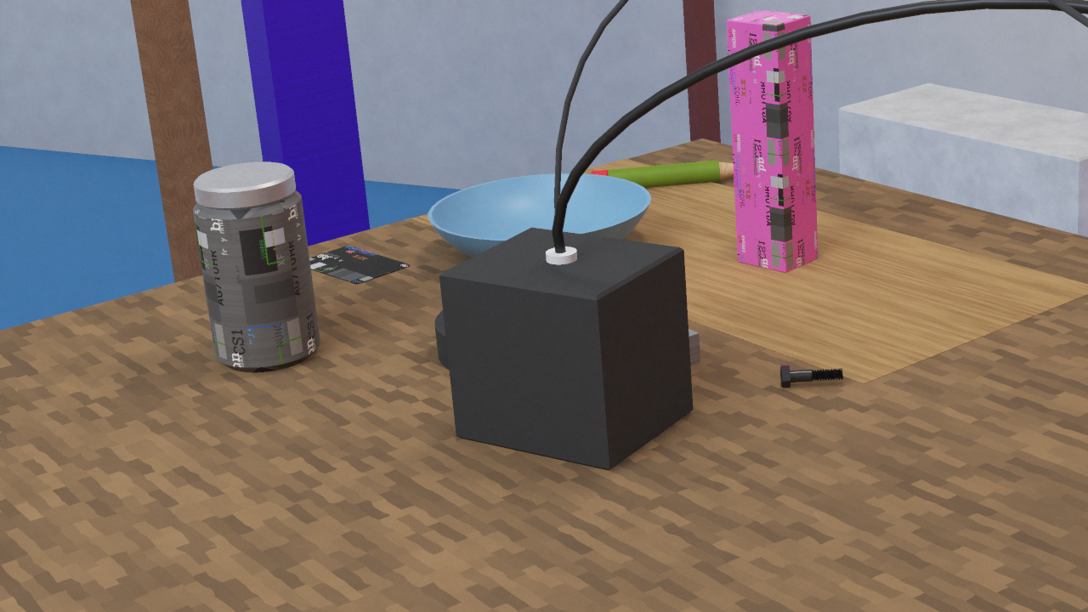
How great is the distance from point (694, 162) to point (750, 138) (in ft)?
0.81

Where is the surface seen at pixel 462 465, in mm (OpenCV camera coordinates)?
(-48, 95, 1101)

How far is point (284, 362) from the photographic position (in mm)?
1267

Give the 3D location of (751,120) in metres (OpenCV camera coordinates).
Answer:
(0.152, -0.136, 1.355)

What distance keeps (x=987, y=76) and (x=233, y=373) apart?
282.0 centimetres

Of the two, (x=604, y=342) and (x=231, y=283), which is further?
(x=231, y=283)

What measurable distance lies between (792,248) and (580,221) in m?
0.20

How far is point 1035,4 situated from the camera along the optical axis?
91.9 cm

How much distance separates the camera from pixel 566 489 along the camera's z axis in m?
1.06

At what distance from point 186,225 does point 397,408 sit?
2402mm

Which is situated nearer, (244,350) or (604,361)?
(604,361)

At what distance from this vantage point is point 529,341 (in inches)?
42.43

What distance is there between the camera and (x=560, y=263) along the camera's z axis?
1097mm

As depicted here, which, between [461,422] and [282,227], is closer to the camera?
[461,422]

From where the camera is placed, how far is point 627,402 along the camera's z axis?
108.1 cm

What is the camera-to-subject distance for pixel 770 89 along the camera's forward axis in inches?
52.49

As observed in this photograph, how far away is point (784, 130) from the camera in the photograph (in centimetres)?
134.1
